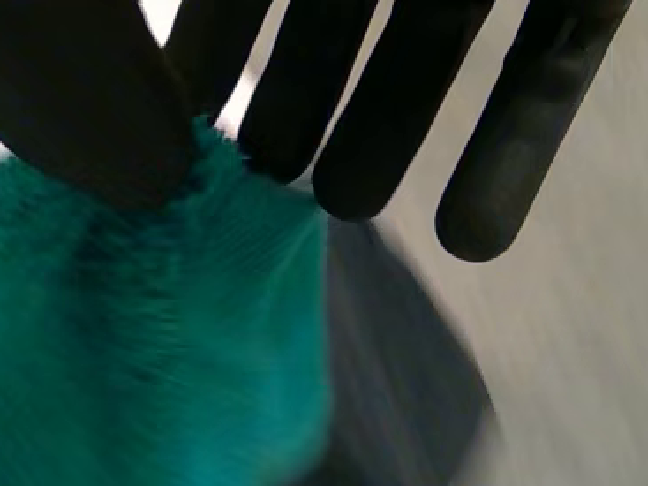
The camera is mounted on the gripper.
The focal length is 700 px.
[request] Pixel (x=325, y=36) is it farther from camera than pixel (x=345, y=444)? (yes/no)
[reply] No.
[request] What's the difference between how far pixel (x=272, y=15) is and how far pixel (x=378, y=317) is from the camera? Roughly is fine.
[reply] 257 mm.
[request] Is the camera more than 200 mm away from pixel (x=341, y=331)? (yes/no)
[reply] Yes.
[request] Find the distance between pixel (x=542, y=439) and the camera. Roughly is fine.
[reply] 673 mm.
